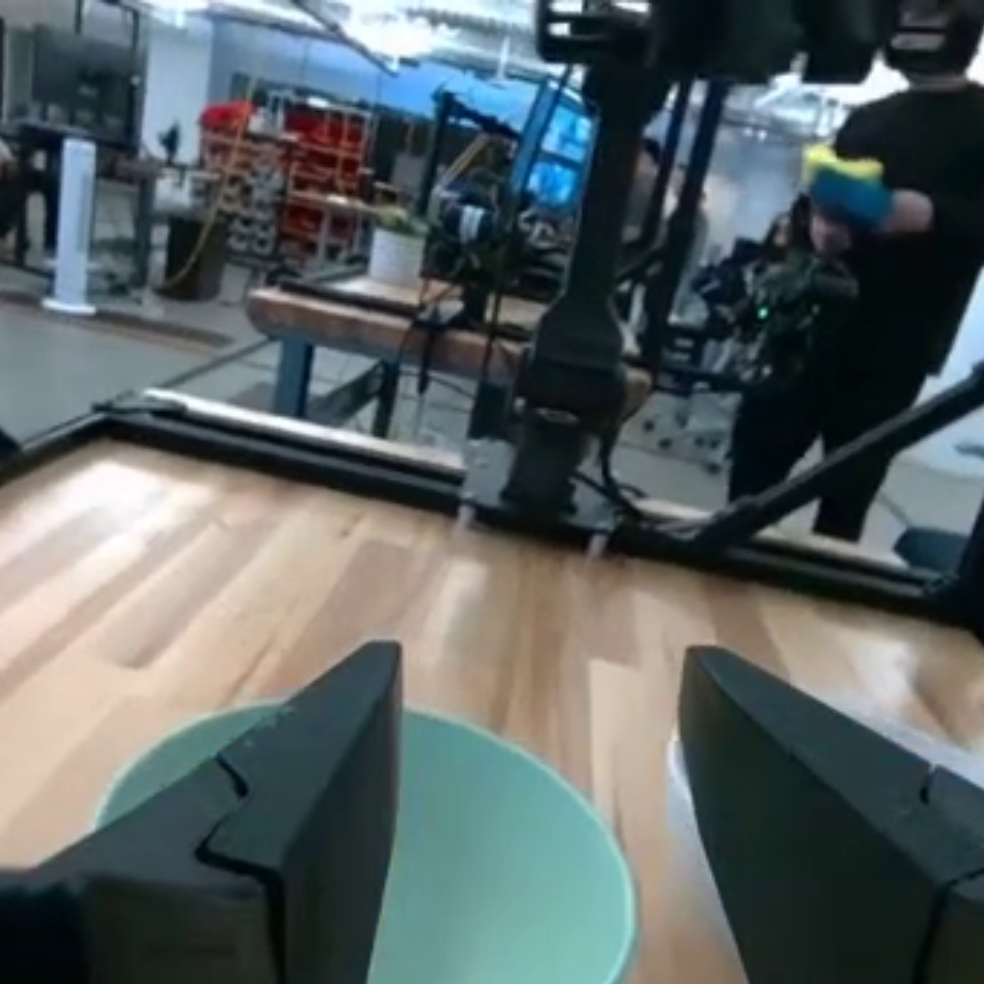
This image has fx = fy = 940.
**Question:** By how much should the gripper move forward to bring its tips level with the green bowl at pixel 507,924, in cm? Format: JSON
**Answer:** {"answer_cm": 13.6}

